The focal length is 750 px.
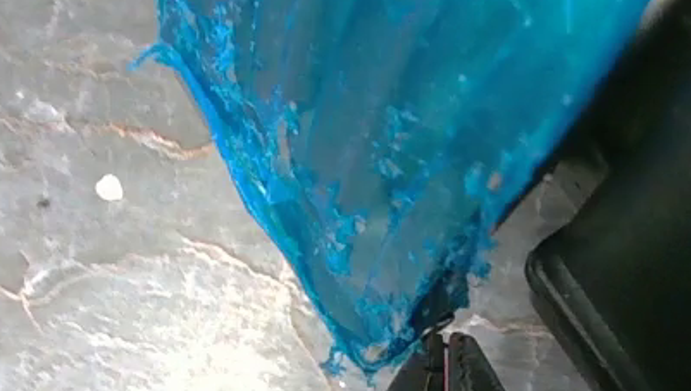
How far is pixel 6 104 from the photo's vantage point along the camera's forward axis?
0.735 feet

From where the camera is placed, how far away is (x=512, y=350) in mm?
178

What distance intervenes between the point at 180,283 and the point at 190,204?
0.070 ft

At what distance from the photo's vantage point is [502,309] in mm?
182

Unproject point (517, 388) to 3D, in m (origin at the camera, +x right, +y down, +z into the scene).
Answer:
(0.042, 0.047, 0.176)

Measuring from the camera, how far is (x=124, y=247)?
206mm

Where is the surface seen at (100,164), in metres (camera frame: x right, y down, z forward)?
(-0.065, -0.008, 0.214)

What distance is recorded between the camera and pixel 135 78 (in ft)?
0.716

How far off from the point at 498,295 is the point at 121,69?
0.121 m

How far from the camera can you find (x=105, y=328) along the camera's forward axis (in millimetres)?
201

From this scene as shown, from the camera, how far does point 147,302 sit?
0.658 feet

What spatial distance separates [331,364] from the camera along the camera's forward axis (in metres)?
0.186

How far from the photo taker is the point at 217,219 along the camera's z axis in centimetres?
20.3

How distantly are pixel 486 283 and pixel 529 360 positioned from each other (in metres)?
0.022

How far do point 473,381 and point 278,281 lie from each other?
0.092 m

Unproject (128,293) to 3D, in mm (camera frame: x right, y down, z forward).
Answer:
(-56, 26, 202)
